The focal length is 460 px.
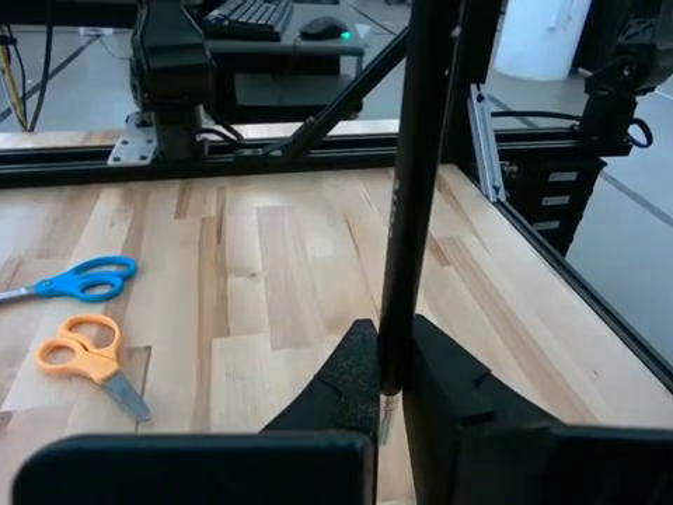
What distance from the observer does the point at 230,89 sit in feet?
3.35

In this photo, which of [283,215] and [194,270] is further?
[283,215]

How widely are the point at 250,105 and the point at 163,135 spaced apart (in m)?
0.55

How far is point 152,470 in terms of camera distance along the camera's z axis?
0.04 meters

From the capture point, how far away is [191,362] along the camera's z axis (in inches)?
12.77

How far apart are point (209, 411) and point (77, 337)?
0.12 metres

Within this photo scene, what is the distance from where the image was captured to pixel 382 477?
259mm

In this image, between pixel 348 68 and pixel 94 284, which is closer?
pixel 94 284

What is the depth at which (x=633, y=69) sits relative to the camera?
58.1 centimetres

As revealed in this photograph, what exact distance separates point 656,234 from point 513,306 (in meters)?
2.12

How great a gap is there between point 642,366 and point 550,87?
12.812ft

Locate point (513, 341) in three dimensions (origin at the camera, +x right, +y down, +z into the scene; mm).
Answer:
(139, 70, 352)

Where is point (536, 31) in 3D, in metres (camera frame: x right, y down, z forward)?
(1.573, -1.739, 3.545)

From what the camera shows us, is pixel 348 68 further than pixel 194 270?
Yes

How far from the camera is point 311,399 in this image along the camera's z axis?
66mm

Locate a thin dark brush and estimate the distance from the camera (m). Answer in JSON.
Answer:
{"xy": [414, 183], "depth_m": 0.075}

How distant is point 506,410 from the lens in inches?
2.45

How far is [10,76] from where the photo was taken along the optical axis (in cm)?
102.8
